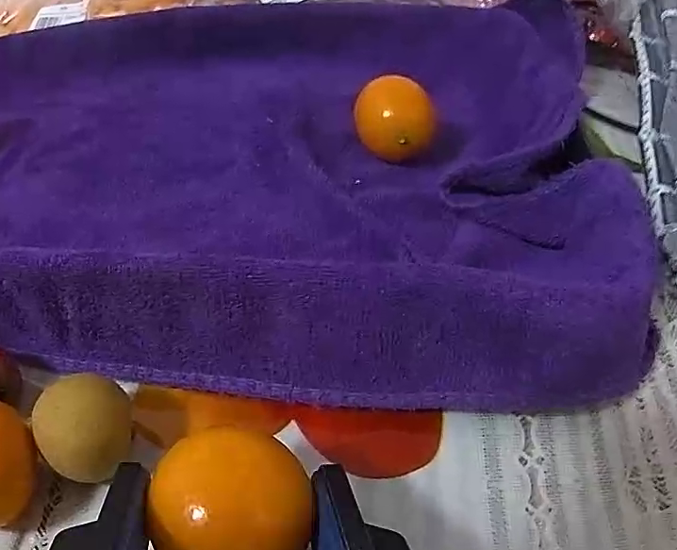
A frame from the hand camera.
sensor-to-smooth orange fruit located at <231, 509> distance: 3.8 inches
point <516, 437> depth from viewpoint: 5.6 inches
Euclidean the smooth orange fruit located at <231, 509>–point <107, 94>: 10.3 inches
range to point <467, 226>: 7.3 inches
